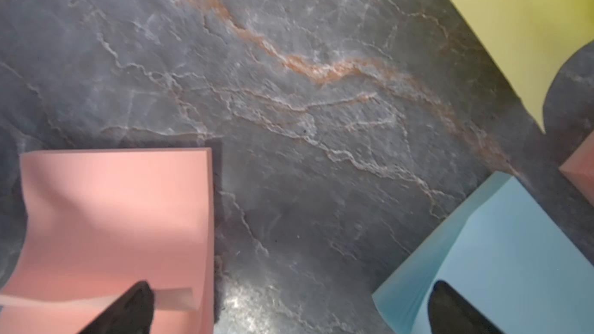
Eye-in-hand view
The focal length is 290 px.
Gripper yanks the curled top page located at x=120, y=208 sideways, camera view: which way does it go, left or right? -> right
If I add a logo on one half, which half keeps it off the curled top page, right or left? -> right
